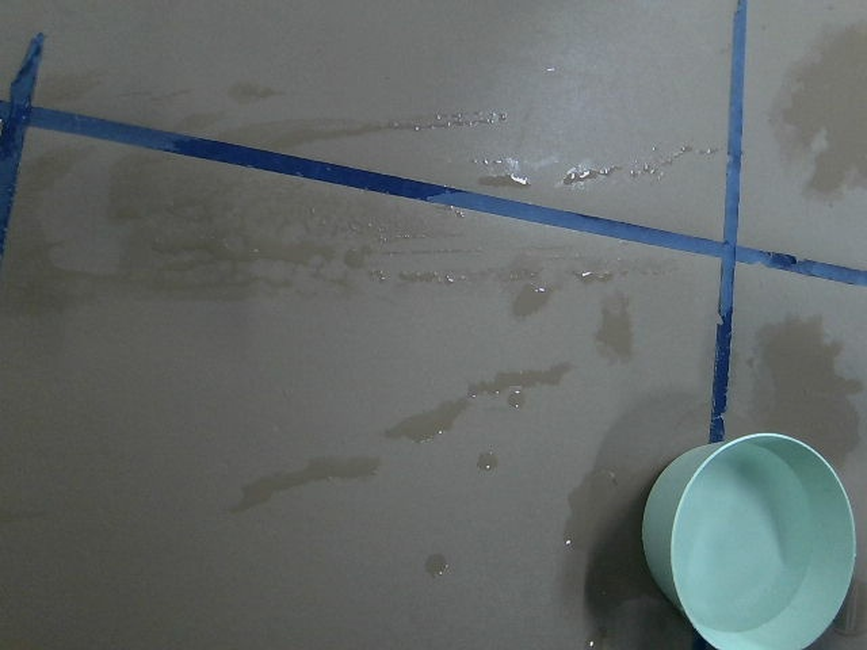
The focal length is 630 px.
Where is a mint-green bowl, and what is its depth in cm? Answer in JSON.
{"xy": [748, 534], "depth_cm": 37.1}
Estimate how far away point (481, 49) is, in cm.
35.7
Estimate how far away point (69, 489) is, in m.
0.288
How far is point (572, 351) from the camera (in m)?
0.360
